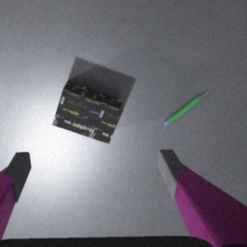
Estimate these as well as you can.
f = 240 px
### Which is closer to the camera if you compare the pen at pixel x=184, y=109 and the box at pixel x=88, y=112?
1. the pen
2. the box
2.

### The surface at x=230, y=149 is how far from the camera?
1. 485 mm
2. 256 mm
1.

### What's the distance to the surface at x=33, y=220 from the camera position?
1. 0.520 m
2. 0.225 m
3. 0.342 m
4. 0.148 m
1.

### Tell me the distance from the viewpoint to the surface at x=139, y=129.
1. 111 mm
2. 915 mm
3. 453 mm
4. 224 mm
3.

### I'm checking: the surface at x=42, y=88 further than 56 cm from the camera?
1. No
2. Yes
1.

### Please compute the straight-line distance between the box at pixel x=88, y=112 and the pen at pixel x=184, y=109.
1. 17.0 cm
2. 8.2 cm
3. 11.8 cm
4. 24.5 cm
1.

